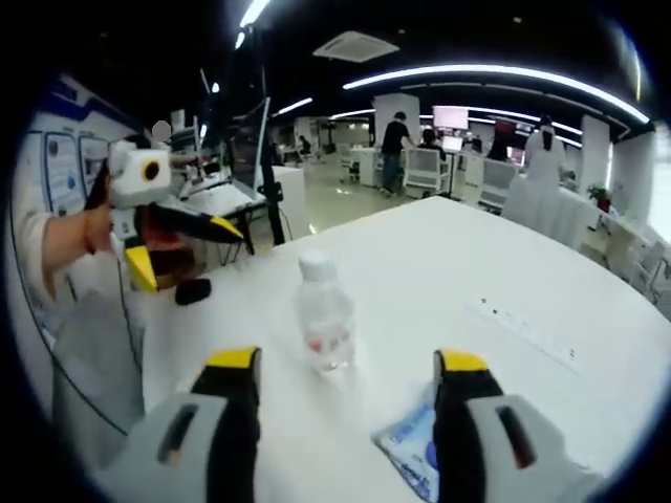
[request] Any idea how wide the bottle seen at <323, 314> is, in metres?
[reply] For the bottle seen at <323, 314>, the width is 0.056 m.
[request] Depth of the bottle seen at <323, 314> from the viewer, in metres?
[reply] In camera coordinates, the bottle seen at <323, 314> has a depth of 0.195 m.
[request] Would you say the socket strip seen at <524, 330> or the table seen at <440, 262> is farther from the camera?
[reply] Ranking the socket strip seen at <524, 330> and the table seen at <440, 262> by depth, the farther comes out as the table.
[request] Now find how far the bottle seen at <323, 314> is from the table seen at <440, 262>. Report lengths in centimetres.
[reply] The Euclidean distance from the table seen at <440, 262> to the bottle seen at <323, 314> measures 38.0 cm.
